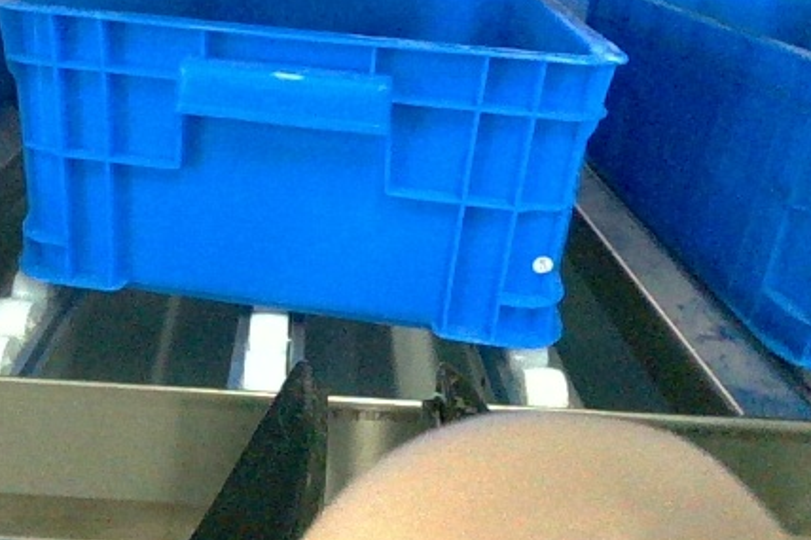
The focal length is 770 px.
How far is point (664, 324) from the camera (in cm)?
42.0
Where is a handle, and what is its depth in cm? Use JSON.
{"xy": [234, 90], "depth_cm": 36.4}
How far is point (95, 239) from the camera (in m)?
0.43
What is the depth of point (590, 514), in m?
0.07
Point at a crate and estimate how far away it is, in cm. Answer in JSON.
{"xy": [747, 137], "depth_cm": 46.4}
